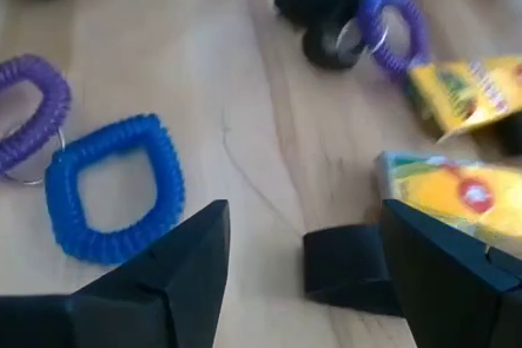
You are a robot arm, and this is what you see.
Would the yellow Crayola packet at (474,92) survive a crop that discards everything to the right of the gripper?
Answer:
no
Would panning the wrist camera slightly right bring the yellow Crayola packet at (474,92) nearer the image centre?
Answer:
yes
